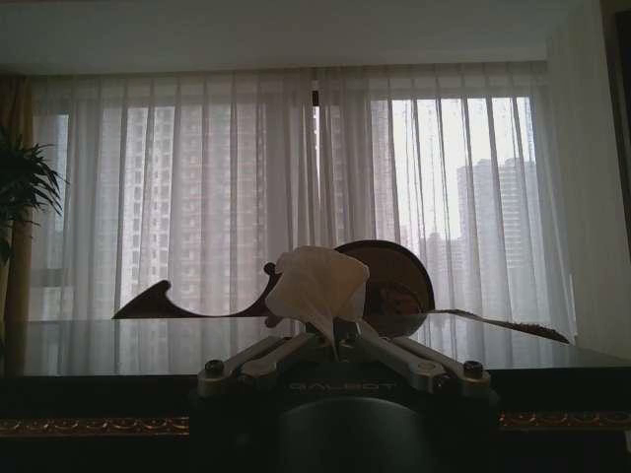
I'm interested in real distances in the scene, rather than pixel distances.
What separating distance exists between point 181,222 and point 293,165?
32.90 inches

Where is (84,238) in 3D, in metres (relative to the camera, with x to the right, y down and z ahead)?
(-1.516, 0.000, 2.564)

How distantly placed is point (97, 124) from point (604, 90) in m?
2.968

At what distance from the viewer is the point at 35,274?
8.402ft

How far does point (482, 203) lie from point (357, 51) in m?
1.262

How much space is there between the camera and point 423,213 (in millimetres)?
2563

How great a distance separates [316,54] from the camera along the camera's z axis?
2354 mm

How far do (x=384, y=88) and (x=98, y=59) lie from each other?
72.97 inches

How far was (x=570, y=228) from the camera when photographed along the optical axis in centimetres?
199.2

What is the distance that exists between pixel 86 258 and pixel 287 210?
54.13 inches

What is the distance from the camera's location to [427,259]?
99.09 inches

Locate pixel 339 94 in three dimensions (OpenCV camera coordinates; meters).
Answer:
(0.201, -1.013, 2.687)

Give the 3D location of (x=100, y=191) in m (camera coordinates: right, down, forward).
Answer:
(-1.431, -0.322, 2.603)

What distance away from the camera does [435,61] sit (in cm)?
244.6

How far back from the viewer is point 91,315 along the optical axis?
244.5cm

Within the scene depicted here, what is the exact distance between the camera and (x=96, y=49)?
2.239m

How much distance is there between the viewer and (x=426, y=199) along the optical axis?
8.443 feet

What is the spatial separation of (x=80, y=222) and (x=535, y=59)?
3.160 m
